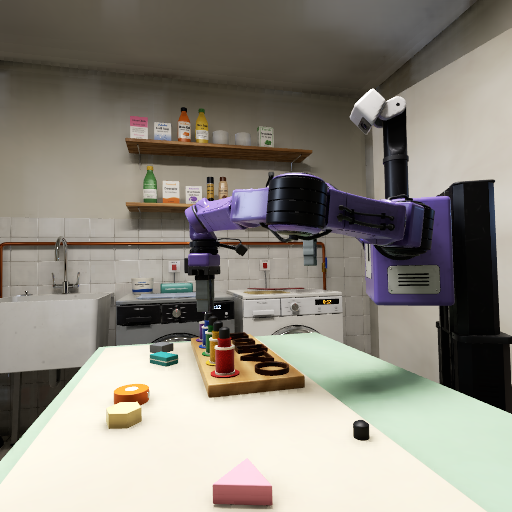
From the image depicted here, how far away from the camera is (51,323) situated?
1.75 metres

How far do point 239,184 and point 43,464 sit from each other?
7.819 ft

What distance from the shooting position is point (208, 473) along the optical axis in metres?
0.33

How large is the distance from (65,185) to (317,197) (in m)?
2.27

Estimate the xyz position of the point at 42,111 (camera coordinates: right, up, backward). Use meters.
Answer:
(-1.383, 0.936, -2.315)

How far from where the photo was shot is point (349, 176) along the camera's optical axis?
2838mm

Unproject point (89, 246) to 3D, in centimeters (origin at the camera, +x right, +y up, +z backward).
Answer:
(-109.6, 6.3, -235.4)

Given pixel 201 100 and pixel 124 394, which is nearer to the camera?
pixel 124 394

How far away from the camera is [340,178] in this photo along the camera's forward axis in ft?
9.24

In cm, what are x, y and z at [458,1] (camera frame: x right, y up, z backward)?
(104.2, 131.0, -184.0)

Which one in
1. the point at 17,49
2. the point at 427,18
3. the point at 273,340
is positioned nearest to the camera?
the point at 273,340

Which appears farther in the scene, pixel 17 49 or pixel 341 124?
pixel 341 124

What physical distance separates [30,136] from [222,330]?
2.39m

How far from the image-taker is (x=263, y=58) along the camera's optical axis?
2306mm

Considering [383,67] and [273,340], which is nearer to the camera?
[273,340]

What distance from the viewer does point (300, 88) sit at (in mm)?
2703

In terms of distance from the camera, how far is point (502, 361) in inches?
31.46

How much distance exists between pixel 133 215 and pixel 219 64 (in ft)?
3.79

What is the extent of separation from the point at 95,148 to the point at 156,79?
64.9 cm

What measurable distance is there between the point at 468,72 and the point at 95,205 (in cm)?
226.2

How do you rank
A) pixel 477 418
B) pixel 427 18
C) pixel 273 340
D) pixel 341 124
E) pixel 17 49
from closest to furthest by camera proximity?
pixel 477 418 < pixel 273 340 < pixel 427 18 < pixel 17 49 < pixel 341 124

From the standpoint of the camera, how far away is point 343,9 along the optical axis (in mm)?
1881

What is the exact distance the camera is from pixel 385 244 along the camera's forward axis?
0.66m
